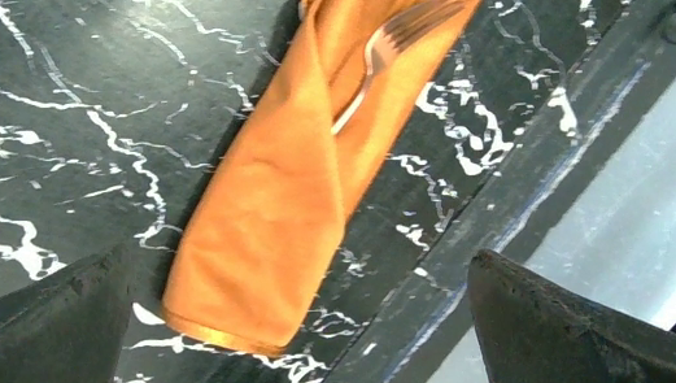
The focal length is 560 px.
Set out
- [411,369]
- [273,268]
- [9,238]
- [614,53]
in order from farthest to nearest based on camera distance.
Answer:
1. [411,369]
2. [614,53]
3. [273,268]
4. [9,238]

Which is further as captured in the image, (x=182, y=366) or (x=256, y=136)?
(x=182, y=366)

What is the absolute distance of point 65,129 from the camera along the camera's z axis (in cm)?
24.7

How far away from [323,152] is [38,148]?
13.7cm

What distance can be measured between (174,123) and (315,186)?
0.082m

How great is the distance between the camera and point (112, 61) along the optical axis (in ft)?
0.803

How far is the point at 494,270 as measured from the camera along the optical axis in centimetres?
12.9

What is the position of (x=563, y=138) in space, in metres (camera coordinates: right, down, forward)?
(0.182, -0.043, 0.463)

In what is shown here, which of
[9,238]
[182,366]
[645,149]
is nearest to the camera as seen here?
[9,238]

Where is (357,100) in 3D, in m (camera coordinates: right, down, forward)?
(0.010, -0.050, 0.310)

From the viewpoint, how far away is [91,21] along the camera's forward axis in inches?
9.14

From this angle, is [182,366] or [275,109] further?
[182,366]

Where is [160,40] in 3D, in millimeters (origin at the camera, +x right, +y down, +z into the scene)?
(-82, -69, 252)

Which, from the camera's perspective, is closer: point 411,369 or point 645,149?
point 411,369

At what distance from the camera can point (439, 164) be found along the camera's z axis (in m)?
0.394

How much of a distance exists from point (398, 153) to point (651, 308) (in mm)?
570

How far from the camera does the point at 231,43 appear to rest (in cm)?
27.1

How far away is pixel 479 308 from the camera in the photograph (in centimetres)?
14.0

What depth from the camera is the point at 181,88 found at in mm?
268

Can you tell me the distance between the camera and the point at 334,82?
0.294 meters

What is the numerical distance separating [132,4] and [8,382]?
0.194m

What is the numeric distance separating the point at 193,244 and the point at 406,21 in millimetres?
167

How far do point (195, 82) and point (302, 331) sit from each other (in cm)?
20.7
